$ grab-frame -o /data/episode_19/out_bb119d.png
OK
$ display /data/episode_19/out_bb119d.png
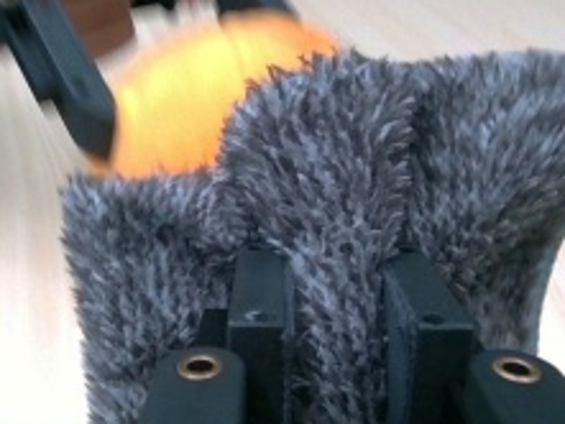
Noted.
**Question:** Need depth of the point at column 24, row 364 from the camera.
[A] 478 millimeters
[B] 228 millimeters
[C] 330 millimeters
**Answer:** B

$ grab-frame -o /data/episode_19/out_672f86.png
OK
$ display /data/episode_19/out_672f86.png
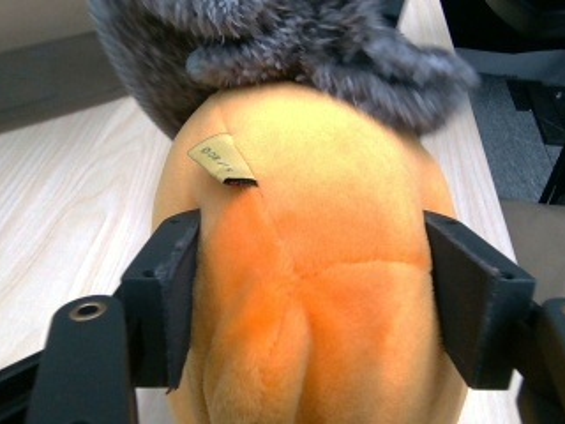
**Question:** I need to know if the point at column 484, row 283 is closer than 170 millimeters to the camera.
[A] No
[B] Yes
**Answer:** B

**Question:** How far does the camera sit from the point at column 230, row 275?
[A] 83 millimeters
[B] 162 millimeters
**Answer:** A

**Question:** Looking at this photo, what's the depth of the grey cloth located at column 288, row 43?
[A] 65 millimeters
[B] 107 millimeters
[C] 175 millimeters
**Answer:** B

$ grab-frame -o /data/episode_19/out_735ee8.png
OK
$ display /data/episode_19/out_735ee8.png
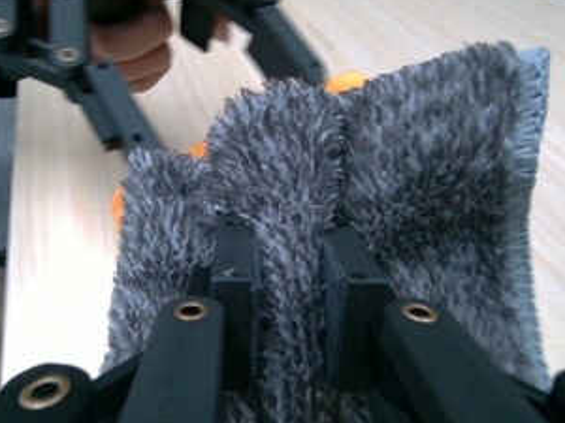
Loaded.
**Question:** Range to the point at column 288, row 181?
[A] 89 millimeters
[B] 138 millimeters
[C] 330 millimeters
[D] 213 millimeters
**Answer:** A

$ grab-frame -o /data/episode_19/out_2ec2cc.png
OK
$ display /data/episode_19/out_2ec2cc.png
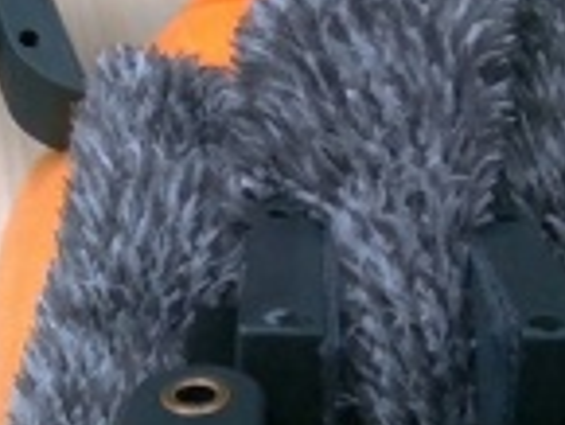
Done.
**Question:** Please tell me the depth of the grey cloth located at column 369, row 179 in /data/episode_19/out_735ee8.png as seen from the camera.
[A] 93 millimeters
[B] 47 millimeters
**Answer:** A

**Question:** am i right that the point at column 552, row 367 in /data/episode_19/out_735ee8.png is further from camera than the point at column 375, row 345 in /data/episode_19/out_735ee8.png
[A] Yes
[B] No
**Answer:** A

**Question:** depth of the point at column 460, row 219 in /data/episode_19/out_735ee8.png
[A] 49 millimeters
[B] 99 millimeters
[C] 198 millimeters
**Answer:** B

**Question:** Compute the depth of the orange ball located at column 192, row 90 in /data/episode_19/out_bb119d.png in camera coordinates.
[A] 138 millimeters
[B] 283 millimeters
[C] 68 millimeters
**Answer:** A

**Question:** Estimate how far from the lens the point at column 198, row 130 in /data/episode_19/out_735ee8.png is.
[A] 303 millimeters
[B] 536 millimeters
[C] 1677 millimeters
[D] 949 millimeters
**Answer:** A

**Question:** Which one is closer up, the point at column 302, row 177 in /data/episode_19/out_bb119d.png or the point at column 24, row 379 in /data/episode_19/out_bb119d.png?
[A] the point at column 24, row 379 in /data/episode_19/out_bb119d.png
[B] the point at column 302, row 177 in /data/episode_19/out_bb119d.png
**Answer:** B

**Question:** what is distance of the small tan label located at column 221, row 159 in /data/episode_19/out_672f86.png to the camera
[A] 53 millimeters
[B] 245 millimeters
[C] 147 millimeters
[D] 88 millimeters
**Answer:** D

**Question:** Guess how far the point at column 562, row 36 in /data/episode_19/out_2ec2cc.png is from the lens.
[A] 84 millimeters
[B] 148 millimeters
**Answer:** A

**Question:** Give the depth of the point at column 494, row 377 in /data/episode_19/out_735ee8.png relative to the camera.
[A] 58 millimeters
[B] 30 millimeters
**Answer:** A

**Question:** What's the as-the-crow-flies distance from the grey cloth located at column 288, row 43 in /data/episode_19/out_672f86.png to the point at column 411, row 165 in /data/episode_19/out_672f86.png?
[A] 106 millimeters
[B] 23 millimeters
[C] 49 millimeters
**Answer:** C

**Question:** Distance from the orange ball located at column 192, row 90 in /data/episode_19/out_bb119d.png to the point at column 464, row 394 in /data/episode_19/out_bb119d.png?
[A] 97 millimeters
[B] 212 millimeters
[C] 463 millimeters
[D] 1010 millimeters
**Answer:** A

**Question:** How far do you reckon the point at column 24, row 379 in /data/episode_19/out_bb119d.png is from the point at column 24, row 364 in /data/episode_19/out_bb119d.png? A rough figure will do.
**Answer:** 8 millimeters.

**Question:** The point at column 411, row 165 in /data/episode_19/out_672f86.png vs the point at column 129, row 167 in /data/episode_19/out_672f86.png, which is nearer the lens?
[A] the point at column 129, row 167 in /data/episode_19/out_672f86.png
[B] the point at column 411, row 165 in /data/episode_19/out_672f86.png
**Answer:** B

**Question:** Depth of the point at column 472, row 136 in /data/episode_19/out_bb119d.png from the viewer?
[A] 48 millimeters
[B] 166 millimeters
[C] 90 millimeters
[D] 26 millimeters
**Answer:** C

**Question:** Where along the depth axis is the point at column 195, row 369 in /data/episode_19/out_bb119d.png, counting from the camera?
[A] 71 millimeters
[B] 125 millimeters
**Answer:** A

